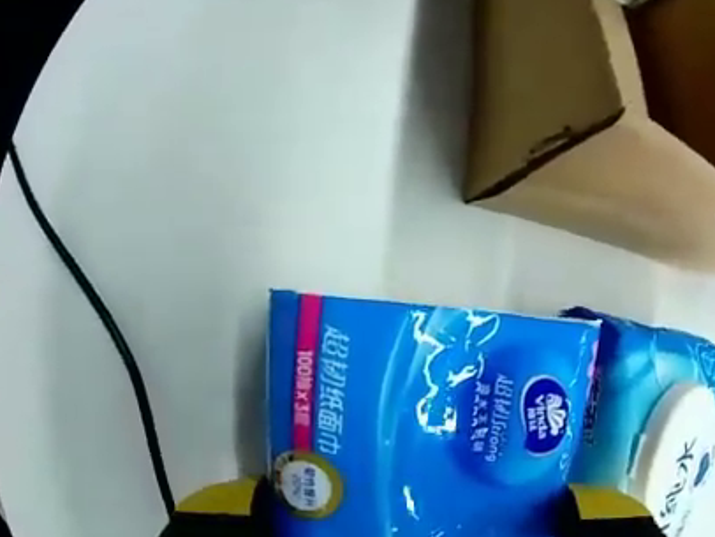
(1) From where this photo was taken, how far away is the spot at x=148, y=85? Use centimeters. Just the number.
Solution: 13.8
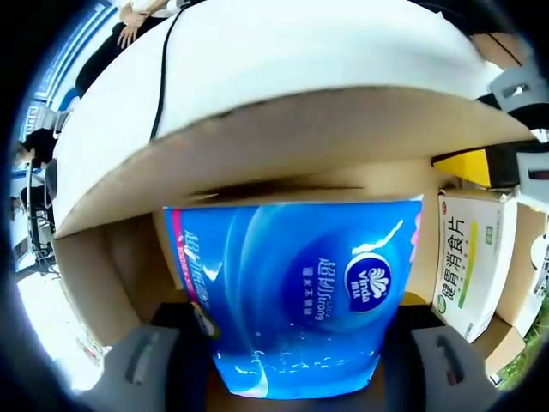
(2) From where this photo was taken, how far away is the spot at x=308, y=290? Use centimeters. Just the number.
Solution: 5.7
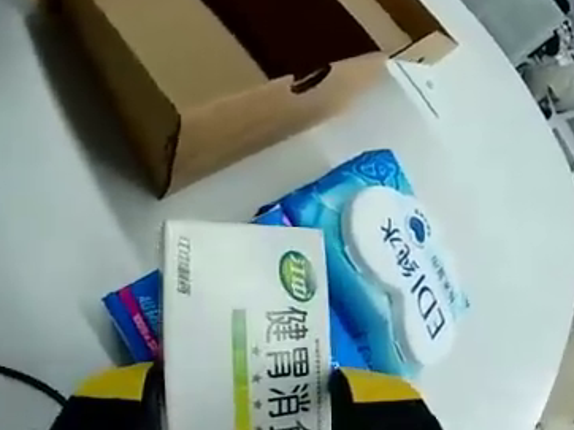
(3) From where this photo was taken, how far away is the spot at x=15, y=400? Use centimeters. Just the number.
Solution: 12.1
